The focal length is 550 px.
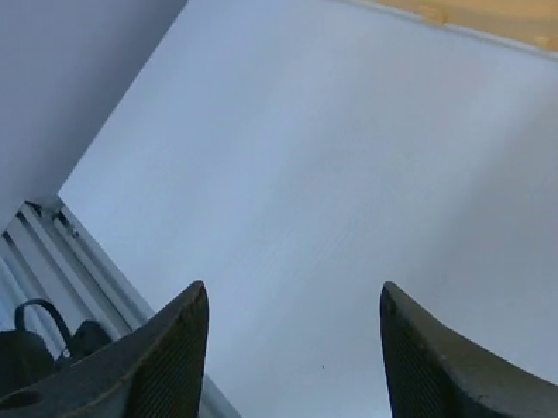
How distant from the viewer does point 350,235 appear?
0.40m

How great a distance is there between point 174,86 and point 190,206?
13.9cm

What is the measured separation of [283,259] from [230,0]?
0.927 feet

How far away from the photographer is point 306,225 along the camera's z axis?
420mm

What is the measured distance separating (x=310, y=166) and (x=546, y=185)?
174 mm

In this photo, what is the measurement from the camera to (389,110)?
41.0cm

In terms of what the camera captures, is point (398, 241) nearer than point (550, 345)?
No

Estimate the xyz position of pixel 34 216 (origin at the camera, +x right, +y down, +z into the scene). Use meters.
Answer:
(-0.274, 0.008, 0.627)

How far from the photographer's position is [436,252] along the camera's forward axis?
35.8 centimetres

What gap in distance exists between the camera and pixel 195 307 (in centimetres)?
13.1

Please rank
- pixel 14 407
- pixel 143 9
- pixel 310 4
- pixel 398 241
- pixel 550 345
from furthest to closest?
pixel 143 9, pixel 310 4, pixel 398 241, pixel 550 345, pixel 14 407

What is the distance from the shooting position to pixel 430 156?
0.38 metres

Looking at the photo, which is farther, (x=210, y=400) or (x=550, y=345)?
(x=210, y=400)

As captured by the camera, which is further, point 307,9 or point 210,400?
point 307,9

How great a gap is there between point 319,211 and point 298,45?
0.16 meters

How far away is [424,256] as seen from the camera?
36.1 cm

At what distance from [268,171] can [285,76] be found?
0.09 metres

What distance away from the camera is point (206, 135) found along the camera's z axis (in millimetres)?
510

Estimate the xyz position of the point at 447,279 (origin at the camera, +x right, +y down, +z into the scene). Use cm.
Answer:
(10.8, 4.5, 34.8)

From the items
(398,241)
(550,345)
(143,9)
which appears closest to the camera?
(550,345)

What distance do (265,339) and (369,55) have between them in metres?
0.23

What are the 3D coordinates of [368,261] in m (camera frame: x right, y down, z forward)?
(0.063, 0.036, 0.382)

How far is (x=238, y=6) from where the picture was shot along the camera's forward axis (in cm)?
54.1
